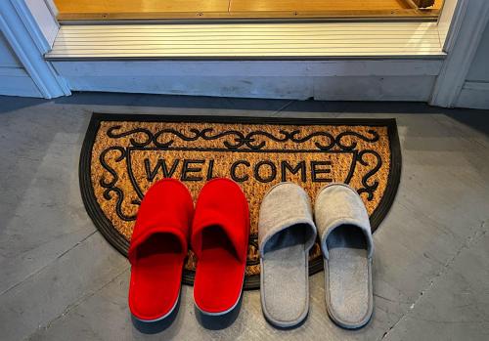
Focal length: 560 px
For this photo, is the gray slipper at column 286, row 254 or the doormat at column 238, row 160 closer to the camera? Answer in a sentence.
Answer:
The gray slipper is closer.
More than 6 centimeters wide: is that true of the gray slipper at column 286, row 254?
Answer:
Yes
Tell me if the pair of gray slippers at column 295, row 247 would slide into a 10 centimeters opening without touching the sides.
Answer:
No
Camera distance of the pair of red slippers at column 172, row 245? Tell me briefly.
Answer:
Somewhere near 110 centimeters.
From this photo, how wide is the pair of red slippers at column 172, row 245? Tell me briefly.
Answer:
24 centimeters or so.
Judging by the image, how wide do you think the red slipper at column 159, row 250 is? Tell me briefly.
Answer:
About 11 centimeters.
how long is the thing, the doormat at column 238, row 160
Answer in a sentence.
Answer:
That's around 73 centimeters.
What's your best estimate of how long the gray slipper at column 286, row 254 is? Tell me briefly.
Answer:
Best guess, 28 centimeters.
